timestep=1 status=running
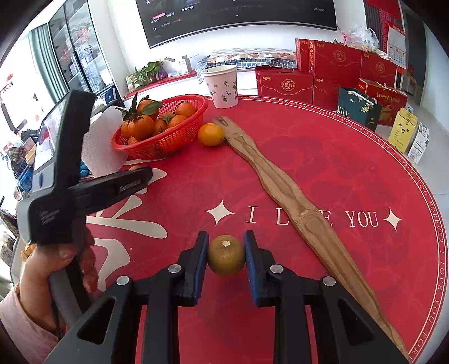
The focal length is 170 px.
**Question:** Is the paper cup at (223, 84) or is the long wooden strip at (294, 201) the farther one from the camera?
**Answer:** the paper cup

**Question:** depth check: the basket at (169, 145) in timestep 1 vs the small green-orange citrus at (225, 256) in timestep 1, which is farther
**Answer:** the basket

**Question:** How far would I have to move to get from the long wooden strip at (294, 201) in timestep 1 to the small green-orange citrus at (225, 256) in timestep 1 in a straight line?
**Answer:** 8.8 cm

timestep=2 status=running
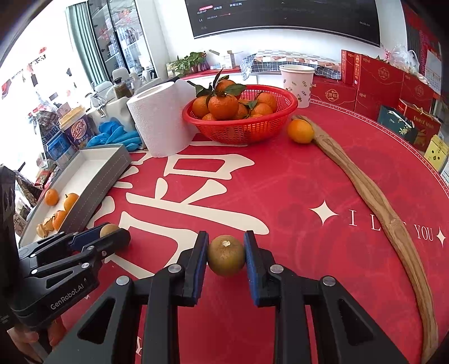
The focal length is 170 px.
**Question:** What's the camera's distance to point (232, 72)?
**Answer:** 129.2 cm

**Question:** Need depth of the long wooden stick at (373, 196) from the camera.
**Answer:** 13.1 cm

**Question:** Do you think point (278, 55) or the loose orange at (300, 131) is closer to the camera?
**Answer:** the loose orange at (300, 131)

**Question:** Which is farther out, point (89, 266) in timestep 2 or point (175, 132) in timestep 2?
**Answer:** point (175, 132) in timestep 2

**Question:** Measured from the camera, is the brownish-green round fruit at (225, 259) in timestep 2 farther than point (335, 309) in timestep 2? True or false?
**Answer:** true

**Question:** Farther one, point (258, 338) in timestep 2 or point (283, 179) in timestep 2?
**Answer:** point (283, 179) in timestep 2

